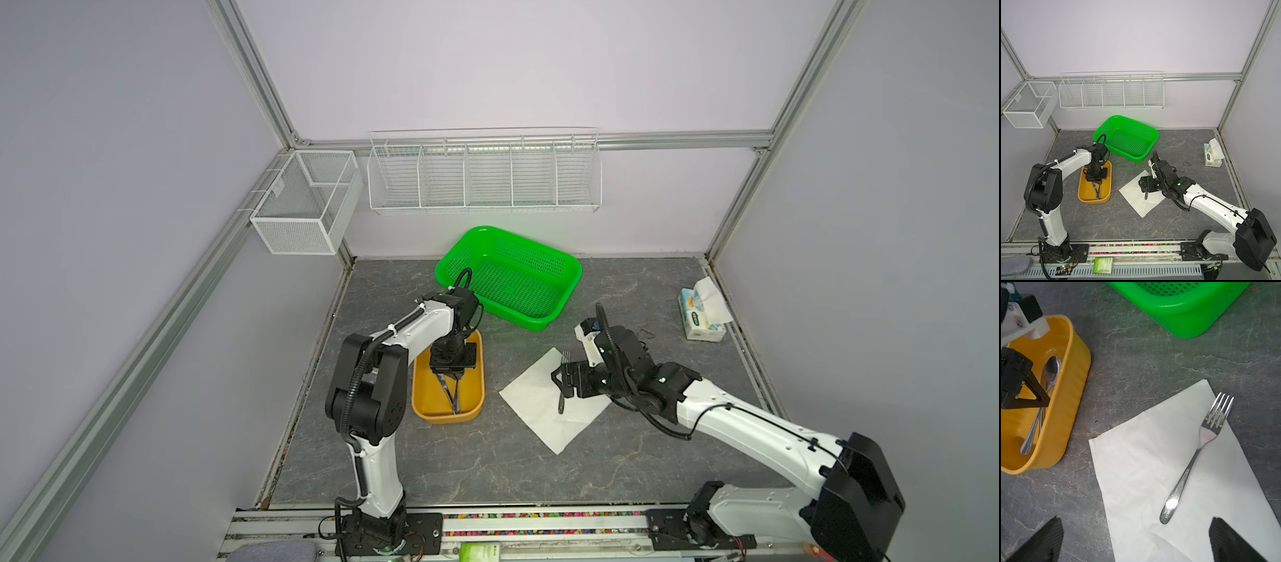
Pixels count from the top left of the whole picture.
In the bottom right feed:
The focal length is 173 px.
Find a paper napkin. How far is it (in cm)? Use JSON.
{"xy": [1140, 468], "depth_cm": 24.1}
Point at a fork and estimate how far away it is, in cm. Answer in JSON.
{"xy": [1193, 462], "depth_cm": 21.3}
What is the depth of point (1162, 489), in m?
0.223
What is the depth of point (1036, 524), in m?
0.297
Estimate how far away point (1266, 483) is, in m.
0.185
